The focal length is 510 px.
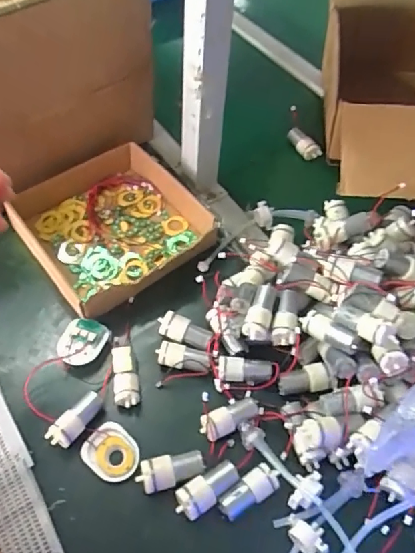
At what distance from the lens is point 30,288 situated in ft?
2.124

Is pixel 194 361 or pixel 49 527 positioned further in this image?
pixel 194 361

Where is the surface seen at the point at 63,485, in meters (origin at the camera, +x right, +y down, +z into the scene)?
(-0.147, 0.212, 0.521)

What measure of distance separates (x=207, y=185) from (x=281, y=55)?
42.8cm

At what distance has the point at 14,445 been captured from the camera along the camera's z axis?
0.539m

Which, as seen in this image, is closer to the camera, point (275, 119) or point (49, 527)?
point (49, 527)

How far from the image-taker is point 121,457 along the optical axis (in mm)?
544

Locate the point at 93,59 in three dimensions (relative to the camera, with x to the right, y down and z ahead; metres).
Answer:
(-0.153, -0.289, 0.657)

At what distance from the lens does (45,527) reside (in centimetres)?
50.1

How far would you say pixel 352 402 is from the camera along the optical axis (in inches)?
21.36

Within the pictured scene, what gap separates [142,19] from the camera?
0.642 m

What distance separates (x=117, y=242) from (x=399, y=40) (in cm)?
72.2

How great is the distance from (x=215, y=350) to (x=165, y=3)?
77.7cm

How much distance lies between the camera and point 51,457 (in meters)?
0.533

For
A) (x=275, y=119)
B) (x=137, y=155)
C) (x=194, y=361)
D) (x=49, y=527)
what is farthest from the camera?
(x=275, y=119)

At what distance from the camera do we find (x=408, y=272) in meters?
0.594

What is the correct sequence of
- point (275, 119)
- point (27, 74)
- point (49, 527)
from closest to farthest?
point (49, 527)
point (27, 74)
point (275, 119)

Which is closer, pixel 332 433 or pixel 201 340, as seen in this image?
pixel 332 433

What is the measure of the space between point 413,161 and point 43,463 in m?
0.838

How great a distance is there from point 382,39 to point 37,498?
3.293 feet

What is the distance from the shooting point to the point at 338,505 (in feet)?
1.705

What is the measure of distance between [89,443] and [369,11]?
2.893ft

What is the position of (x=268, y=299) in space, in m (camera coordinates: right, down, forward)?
(0.069, 0.026, 0.590)
